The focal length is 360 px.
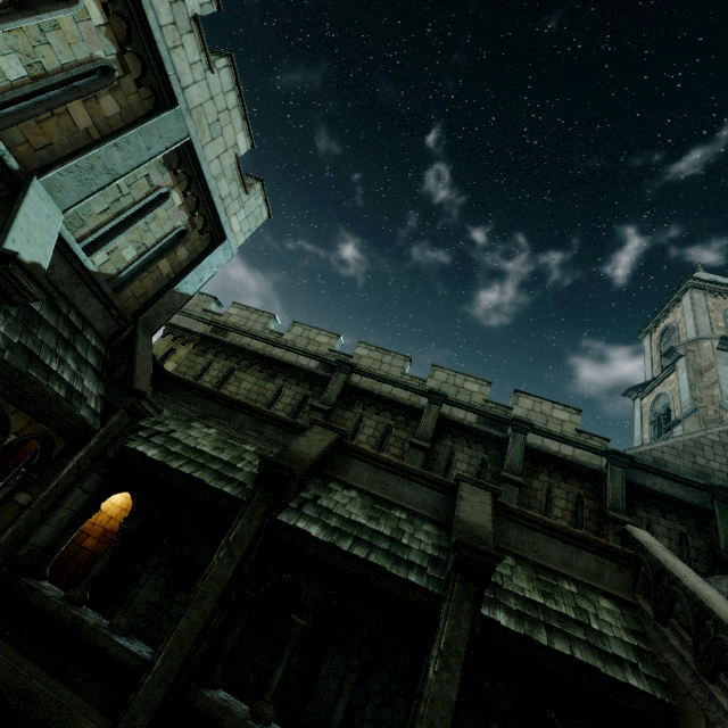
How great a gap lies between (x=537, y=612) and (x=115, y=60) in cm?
1185

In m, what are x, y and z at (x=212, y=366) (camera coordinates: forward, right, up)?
(14.06, -5.87, -0.11)

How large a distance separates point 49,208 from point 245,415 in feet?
17.8

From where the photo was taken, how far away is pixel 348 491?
761 cm

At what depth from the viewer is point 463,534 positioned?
238 inches

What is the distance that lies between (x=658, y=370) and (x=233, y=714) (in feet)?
91.2

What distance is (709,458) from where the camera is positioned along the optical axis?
1146 centimetres

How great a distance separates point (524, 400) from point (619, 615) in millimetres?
7247

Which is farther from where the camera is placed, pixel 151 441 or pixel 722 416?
pixel 722 416

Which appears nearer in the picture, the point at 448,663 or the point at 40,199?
the point at 448,663

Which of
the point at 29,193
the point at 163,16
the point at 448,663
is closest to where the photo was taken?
the point at 448,663

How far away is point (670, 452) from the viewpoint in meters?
11.6

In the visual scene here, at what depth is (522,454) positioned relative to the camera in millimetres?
11359

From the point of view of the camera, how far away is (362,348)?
46.5ft

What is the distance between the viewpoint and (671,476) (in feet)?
35.7

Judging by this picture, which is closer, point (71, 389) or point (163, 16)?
point (71, 389)

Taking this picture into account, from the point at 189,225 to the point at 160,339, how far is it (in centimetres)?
752

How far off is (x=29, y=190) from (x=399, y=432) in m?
10.4

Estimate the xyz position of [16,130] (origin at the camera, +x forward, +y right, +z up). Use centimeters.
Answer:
(557, -532, 358)

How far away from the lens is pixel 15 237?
490 centimetres

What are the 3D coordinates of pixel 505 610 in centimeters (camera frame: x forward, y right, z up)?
(568, 221, -385)

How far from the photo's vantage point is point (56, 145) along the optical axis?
609cm

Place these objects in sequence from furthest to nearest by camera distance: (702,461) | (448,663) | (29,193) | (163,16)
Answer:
(702,461), (163,16), (29,193), (448,663)
